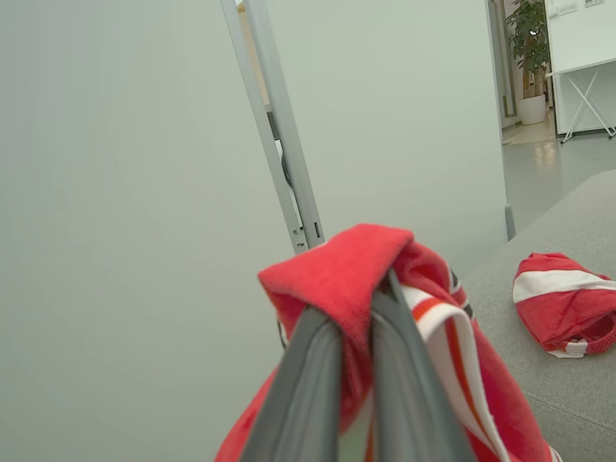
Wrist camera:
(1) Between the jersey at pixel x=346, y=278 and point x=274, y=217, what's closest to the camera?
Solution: jersey at pixel x=346, y=278
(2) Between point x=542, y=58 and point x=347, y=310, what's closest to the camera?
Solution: point x=347, y=310
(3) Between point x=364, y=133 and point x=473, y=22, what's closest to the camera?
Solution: point x=364, y=133
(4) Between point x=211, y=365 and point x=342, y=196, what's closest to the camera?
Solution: point x=211, y=365
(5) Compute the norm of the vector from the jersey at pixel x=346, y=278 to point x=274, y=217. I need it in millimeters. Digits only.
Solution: 640
